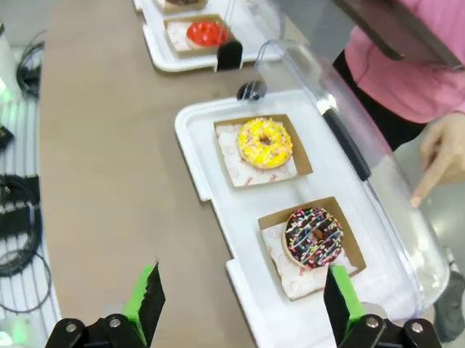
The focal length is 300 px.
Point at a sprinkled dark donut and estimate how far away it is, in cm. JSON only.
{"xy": [314, 236], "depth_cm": 43.5}
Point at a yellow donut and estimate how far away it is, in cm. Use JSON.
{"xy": [264, 140], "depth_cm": 52.0}
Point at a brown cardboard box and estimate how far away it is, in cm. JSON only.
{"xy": [167, 7], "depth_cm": 65.9}
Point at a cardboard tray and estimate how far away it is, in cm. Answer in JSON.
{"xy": [304, 169], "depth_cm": 50.1}
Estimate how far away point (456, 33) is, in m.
0.417
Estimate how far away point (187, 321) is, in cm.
38.8
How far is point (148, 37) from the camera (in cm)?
59.3
